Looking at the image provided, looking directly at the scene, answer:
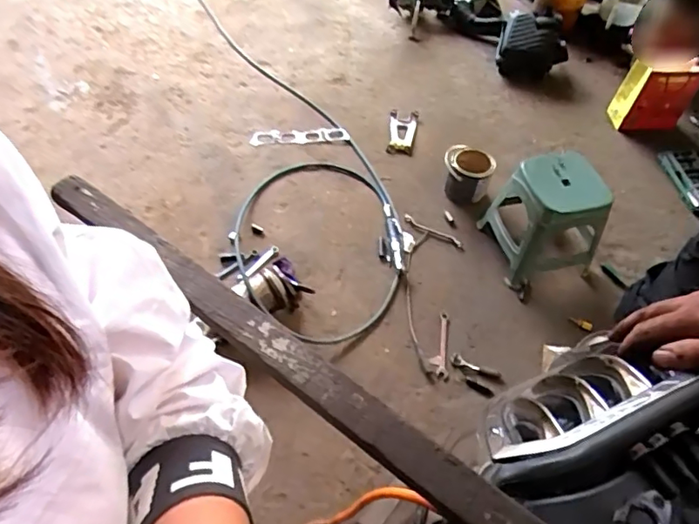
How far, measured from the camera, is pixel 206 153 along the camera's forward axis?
196.6 cm

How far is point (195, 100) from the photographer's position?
2.159m

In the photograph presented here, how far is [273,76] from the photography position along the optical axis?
2.315m

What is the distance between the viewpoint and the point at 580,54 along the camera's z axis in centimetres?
249.4

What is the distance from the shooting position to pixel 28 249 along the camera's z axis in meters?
0.247

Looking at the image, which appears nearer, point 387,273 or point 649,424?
point 649,424

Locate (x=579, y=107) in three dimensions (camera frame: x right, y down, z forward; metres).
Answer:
(0.960, -0.646, 2.312)

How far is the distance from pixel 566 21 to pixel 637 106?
0.611 meters

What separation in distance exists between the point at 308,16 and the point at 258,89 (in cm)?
58.5

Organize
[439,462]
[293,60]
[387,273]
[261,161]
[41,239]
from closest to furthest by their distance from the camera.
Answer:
[41,239], [439,462], [387,273], [261,161], [293,60]

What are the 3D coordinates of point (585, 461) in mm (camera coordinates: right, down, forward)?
(167, 142, 393)

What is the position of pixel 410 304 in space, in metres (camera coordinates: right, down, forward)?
(0.196, 0.135, 1.761)

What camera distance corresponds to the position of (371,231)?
1857 mm

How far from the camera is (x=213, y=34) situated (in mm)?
2459

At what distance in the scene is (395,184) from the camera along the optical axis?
6.718 feet

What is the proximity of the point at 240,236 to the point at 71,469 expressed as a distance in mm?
1591

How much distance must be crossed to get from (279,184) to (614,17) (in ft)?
5.556

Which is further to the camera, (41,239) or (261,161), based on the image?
(261,161)

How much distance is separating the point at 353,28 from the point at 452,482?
7.937ft

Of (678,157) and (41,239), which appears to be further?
(678,157)

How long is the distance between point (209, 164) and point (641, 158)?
165.5 cm

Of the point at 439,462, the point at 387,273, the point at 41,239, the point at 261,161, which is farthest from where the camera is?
the point at 261,161

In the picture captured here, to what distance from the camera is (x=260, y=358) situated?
0.426 metres
